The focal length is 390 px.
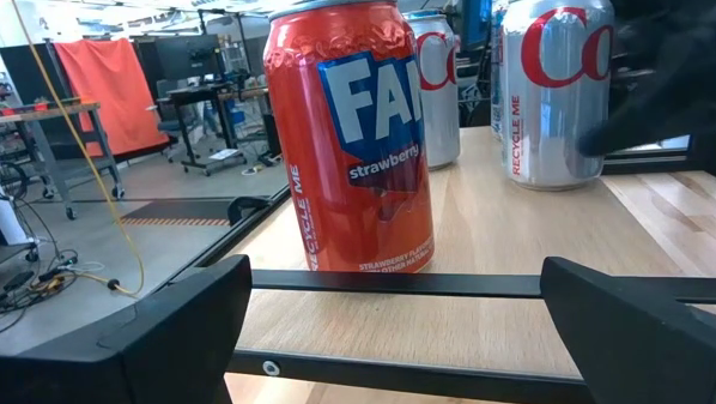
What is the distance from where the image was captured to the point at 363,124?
0.572ft

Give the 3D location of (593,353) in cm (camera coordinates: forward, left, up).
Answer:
(8.6, -5.3, -3.4)

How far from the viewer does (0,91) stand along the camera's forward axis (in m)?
3.827

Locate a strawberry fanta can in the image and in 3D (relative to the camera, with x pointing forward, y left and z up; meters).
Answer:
(351, 136), at (0.176, 0.003, 0.030)

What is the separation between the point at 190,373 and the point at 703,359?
0.091 meters

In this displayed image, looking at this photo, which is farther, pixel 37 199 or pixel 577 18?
pixel 37 199

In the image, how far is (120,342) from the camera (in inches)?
2.37

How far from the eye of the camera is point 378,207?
189mm

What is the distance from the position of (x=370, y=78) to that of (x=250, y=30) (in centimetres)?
577.4

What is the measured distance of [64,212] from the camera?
4.078 m

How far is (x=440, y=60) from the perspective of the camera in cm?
33.7

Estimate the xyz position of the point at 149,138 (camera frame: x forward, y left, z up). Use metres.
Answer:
(5.393, 2.901, 0.882)

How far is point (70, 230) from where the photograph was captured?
11.667 ft

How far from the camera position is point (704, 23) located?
20.2cm

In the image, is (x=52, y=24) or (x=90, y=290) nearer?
(x=90, y=290)

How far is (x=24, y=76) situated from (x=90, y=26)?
1.617 meters

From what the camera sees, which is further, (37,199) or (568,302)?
(37,199)

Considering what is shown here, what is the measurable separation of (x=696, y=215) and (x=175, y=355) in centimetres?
66.2
